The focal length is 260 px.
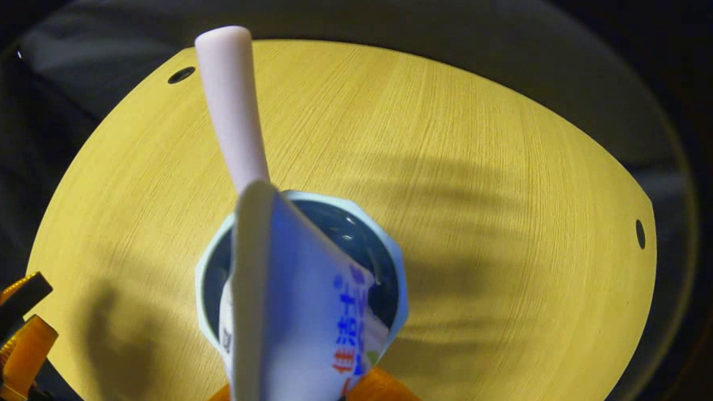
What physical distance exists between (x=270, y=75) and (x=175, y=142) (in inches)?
6.02

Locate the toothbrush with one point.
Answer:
(230, 103)

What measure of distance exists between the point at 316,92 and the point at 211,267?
251 millimetres

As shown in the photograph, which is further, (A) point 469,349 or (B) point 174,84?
(B) point 174,84

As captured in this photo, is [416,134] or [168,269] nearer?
[168,269]

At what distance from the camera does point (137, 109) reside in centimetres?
26.8

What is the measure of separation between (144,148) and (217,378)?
301 millimetres

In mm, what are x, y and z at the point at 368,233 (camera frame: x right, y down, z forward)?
(5, 14, 96)

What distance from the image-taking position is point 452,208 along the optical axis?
0.205 metres

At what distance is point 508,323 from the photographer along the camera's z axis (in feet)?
0.525

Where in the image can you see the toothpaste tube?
(286, 323)

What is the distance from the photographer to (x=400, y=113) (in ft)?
0.835

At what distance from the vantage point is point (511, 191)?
217 millimetres

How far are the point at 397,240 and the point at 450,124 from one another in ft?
0.517

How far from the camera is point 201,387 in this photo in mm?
124

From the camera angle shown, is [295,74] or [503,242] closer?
[503,242]

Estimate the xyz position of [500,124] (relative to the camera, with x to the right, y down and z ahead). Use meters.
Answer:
(0.176, -0.110, 0.261)

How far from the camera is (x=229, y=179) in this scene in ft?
0.693

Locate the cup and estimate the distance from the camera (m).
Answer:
[394, 267], 0.090 m

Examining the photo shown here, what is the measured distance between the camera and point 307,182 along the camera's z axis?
0.695 ft
